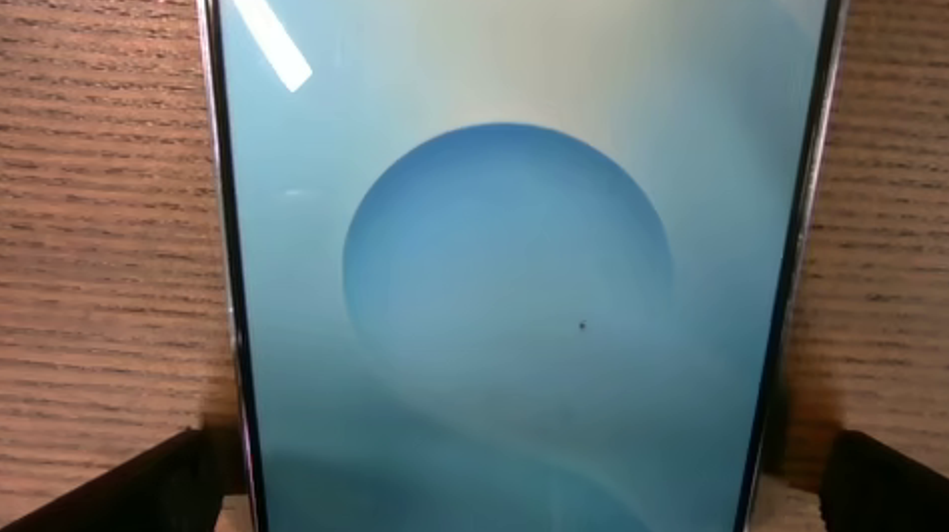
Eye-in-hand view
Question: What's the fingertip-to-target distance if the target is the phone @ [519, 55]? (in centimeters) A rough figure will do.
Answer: Estimated at 6 centimeters.

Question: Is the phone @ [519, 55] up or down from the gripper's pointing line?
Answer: Shift up.

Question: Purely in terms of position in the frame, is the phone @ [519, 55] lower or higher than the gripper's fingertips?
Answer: The phone @ [519, 55] is higher in the frame.

